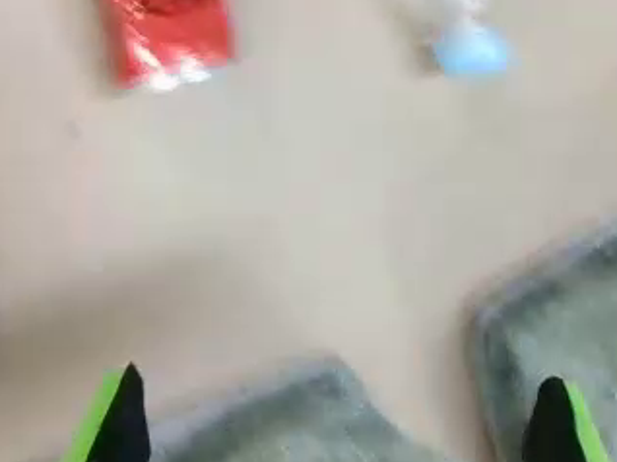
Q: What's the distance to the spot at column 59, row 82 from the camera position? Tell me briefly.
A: 28.5 cm from the camera.
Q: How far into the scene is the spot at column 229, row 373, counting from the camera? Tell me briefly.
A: The camera is 32.9 cm from the spot at column 229, row 373.
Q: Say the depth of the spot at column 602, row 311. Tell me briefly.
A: That's 33.5 cm.
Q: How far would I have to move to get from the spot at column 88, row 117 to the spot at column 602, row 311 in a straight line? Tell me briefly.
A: Approximately 26.4 cm.
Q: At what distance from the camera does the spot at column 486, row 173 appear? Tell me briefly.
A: Somewhere near 37.0 cm.
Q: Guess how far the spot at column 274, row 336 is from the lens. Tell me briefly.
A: The depth is 33.5 cm.
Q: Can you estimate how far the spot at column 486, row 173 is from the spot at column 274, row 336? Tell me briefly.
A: Roughly 14.3 cm.
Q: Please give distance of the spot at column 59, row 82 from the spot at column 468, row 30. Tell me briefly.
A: About 18.9 cm.
